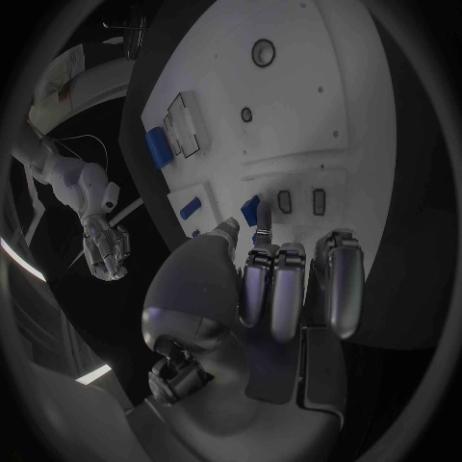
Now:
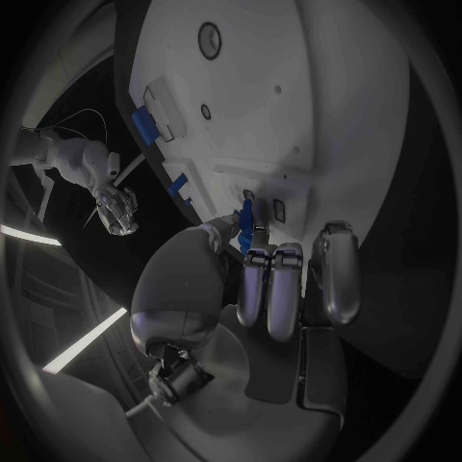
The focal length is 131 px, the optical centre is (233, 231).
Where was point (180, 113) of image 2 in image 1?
[206, 126]
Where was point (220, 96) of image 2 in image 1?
[266, 97]
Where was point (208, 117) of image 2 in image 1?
[248, 120]
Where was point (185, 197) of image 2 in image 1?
[191, 231]
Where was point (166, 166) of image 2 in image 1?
[171, 197]
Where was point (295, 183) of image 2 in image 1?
[332, 169]
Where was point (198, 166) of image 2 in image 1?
[217, 186]
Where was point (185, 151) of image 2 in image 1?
[202, 172]
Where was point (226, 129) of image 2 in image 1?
[268, 128]
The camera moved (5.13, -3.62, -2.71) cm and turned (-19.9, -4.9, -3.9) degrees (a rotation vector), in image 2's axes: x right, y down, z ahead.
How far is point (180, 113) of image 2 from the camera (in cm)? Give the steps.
Same point in image 1: (206, 126)
Lens distortion: too large to triangulate
Estimated depth ≈ 13.0 cm
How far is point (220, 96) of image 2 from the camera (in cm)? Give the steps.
Same point in image 1: (266, 97)
Lens distortion: too large to triangulate
Estimated depth ≈ 7.7 cm
